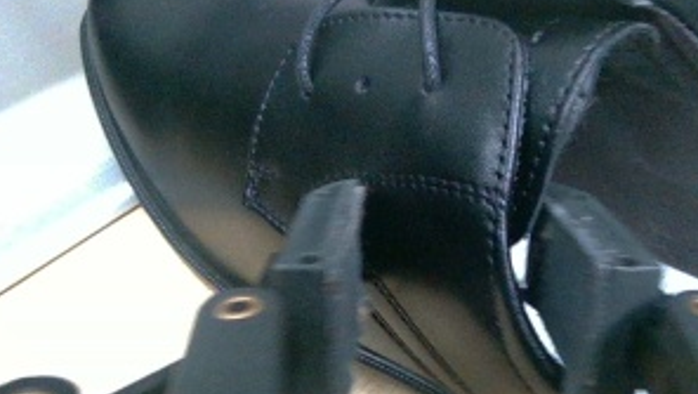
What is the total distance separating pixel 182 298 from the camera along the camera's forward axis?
0.188 m

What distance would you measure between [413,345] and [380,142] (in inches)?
1.89

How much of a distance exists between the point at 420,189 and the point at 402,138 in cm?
1.1

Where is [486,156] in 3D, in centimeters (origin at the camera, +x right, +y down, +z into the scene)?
(2.5, -0.7, 8.9)

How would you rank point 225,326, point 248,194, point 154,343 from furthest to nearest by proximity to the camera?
point 154,343
point 248,194
point 225,326

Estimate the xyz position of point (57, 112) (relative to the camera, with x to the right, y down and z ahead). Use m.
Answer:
(-0.129, -0.038, 0.241)

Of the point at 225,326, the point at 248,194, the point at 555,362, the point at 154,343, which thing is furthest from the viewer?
the point at 154,343

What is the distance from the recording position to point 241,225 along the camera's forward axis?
0.152 m

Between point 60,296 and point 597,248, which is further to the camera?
point 60,296

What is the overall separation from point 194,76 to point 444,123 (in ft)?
0.296

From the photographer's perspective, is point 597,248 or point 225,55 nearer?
point 597,248

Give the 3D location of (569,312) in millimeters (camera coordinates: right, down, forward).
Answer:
(36, 19, 79)

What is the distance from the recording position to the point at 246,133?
0.136 meters

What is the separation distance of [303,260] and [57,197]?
0.578ft

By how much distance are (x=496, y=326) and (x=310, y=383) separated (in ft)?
0.116

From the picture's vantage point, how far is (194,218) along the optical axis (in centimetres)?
17.4

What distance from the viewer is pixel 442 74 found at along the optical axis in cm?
9.9

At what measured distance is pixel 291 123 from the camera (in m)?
0.124

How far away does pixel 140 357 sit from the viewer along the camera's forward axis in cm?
17.8

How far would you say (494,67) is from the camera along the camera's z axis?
9.3 cm

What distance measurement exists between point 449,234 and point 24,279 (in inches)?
6.87

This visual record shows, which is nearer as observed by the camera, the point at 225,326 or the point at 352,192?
the point at 225,326

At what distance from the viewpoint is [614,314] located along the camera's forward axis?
7.1 centimetres
